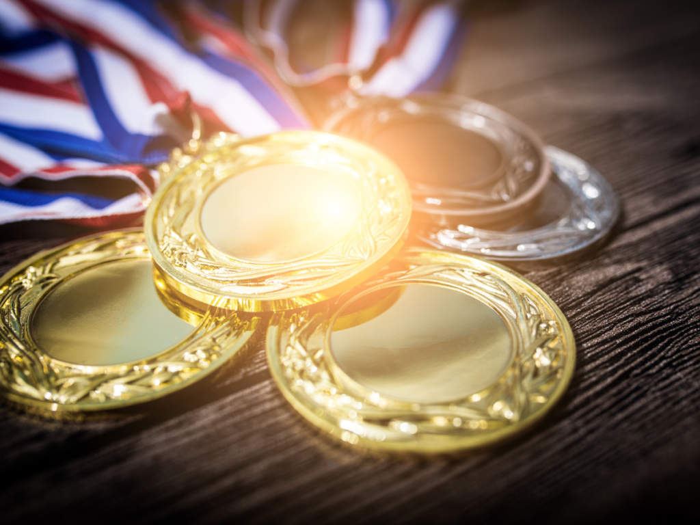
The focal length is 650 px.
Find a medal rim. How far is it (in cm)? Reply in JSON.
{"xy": [409, 445], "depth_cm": 13.4}
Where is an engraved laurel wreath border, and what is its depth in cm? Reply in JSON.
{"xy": [435, 419], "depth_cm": 13.7}
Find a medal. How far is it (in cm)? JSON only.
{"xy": [426, 356], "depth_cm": 15.0}
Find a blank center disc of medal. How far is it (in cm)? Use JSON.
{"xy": [427, 347], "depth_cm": 15.1}
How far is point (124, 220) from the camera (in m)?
0.194
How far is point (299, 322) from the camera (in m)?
0.155
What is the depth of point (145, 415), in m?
0.147
